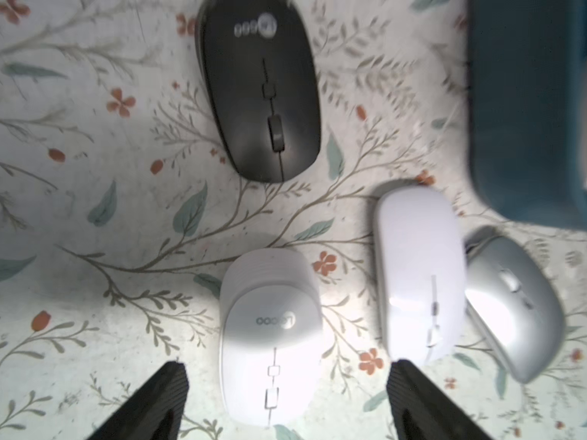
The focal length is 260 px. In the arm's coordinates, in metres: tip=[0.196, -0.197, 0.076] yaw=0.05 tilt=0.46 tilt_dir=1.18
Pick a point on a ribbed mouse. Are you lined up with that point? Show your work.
Ribbed mouse: at (271, 336)
Spot straight below the gripper: (268, 330)
Error right in the image: about 0.002 m
Error up in the image: about -0.003 m
Image right, in the arm's axes = (cos(yaw), sin(yaw)) = (cos(0.05), sin(0.05)) = (0.999, 0.050)
Image up, in the arm's axes = (-sin(yaw), cos(yaw)) = (-0.050, 0.999)
Move = error right * image right + error up * image up = 0.002 * (0.999, 0.050) + (-0.003) * (-0.050, 0.999) = (0.002, -0.003) m
New position = tip + move = (0.196, -0.197) + (0.002, -0.003) = (0.198, -0.200) m
Length of the move = sqrt(0.002^2 + (-0.003)^2) = 0.004 m
Lined up (within 0.02 m)? 0.004 < 0.02, so yes
